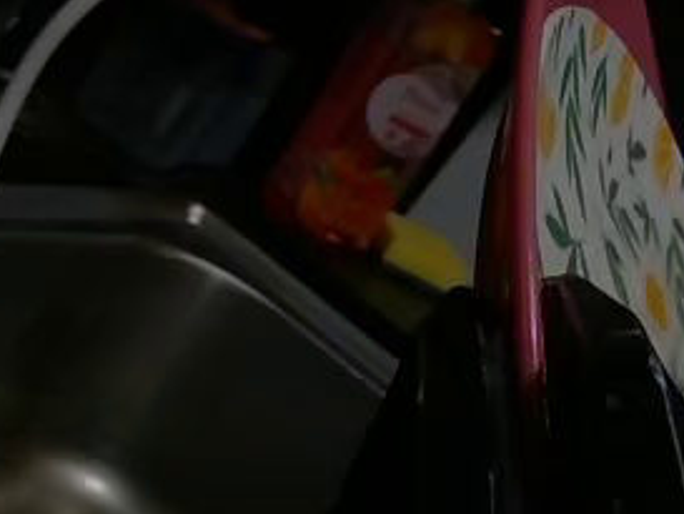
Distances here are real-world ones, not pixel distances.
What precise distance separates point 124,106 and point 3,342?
0.165 m

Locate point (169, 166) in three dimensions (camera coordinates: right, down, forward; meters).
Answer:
(-0.115, -0.061, 0.683)

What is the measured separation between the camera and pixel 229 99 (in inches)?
26.95

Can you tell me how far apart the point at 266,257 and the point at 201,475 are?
0.473 ft

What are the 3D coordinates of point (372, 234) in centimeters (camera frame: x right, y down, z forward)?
(2.2, -1.7, 73.9)

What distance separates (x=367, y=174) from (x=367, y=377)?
152 mm

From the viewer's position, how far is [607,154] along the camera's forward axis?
186 mm

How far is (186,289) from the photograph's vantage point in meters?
0.651

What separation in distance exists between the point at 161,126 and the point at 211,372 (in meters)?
0.160

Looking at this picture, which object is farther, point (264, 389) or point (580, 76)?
point (264, 389)

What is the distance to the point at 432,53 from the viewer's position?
2.273 ft

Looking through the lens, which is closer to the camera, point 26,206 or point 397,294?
point 26,206

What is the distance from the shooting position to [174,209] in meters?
0.672

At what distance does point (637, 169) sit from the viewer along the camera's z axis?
20.0cm

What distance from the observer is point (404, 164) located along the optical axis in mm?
725

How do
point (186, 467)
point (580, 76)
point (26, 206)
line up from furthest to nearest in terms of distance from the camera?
point (186, 467) > point (26, 206) > point (580, 76)

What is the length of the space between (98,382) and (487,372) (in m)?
0.589

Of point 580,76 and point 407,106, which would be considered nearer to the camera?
point 580,76

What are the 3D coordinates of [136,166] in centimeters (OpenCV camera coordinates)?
(-13.1, -5.9, 65.9)

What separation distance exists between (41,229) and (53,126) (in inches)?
2.89

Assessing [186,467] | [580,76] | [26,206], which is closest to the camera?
[580,76]

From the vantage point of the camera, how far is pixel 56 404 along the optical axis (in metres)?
0.639

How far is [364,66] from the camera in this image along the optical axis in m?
0.692
